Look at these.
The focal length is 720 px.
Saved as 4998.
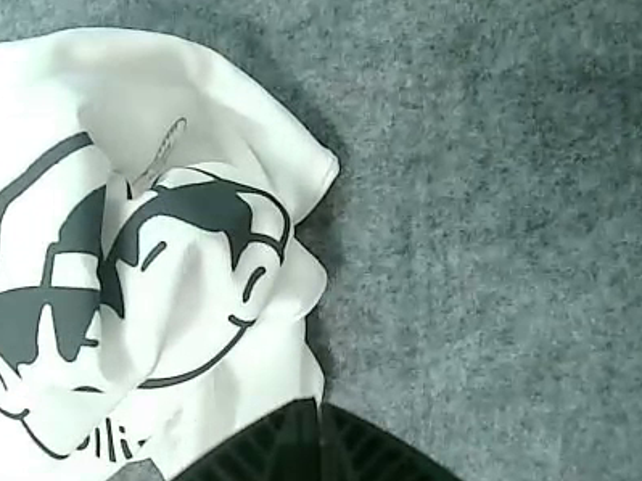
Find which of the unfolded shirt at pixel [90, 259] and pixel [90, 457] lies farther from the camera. Pixel [90, 457].
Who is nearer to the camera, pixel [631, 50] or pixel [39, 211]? Pixel [39, 211].
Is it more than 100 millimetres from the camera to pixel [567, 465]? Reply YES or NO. YES.
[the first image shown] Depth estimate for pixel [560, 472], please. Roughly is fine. 241 millimetres.
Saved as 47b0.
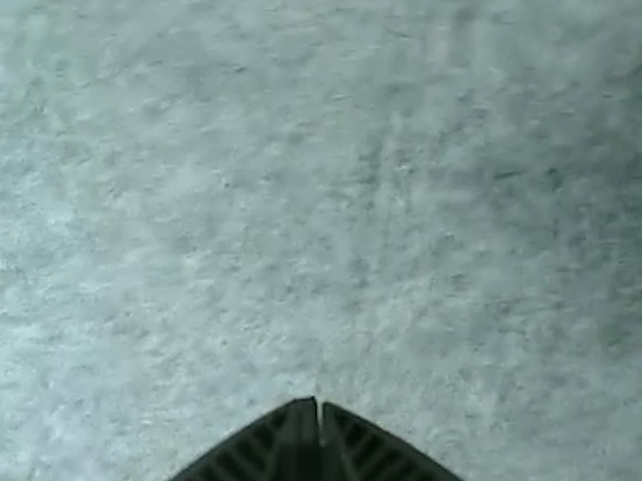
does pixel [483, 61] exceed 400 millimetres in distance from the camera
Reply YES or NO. NO.
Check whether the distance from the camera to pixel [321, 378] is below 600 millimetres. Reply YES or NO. YES.
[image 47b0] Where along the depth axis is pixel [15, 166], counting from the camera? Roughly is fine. 270 millimetres.
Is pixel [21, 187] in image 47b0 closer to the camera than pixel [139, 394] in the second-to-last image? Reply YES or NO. NO.
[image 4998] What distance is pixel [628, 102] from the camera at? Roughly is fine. 233 millimetres.
